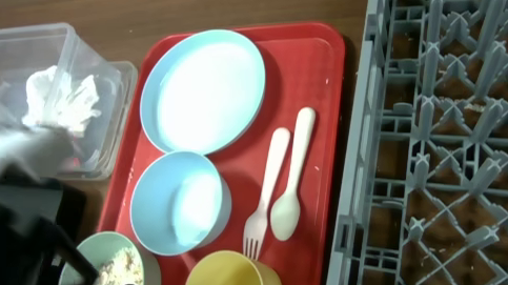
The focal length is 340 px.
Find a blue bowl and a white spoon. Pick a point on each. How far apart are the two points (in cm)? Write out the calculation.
Blue bowl: pixel (178, 204), depth ≈ 42.2 cm
White spoon: pixel (291, 179), depth ≈ 39.0 cm
Difference in the image plane ≈ 14.5 cm
Depth difference = 42.2 - 39.0 = 3.2 cm
Distance = sqrt(difference in the image plane^2 + depth difference^2) = sqrt(14.5^2 + 3.2^2) = 14.8 cm
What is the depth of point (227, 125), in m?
0.438
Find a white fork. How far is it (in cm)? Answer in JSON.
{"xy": [265, 195], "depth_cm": 39.3}
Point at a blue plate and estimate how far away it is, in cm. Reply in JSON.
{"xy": [205, 89], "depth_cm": 46.5}
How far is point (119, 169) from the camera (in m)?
0.456
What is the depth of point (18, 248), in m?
0.204
